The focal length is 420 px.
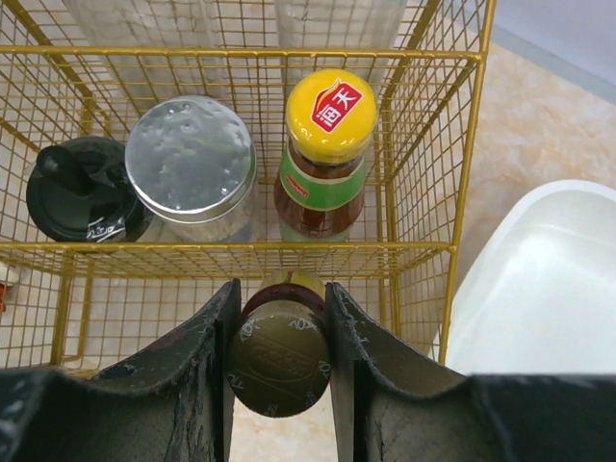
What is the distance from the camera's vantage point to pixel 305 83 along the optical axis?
0.488 ft

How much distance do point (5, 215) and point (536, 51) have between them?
1.720 feet

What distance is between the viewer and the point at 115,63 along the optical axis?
185 millimetres

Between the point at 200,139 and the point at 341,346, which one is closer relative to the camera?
the point at 341,346

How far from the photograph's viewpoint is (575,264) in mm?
371

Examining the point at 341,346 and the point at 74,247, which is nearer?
the point at 341,346

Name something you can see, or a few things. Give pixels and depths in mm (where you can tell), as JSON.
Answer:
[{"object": "silver-lidded jar", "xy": [190, 159], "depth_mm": 183}, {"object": "dull gold lid", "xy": [277, 361]}, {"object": "yellow-capped sauce bottle", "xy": [329, 144], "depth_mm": 145}, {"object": "gold wire basket", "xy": [177, 55]}, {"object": "black-lidded jar", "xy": [80, 192], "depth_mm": 205}]

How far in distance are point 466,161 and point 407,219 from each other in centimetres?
15.5

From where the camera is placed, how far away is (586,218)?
0.332m

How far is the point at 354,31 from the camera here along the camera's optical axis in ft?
0.583

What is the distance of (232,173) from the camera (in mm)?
185

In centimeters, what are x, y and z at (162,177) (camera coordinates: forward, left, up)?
(18.0, 6.4, 2.3)

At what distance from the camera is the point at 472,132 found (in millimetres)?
195

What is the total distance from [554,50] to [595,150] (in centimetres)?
11.5

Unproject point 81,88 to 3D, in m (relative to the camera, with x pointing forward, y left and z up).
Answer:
(0.327, 0.182, 0.115)

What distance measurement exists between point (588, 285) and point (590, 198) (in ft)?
0.332

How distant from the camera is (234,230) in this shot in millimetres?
220

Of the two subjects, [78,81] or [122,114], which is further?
[122,114]
